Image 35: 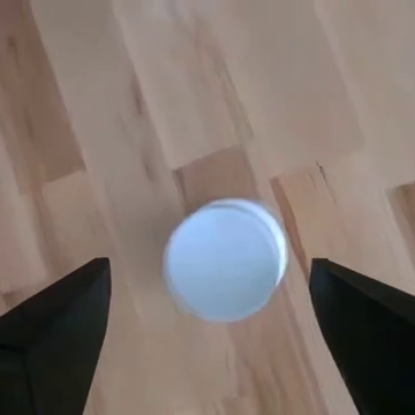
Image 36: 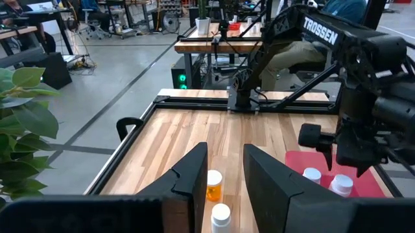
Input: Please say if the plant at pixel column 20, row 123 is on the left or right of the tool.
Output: left
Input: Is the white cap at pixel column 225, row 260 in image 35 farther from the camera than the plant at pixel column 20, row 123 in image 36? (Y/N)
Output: N
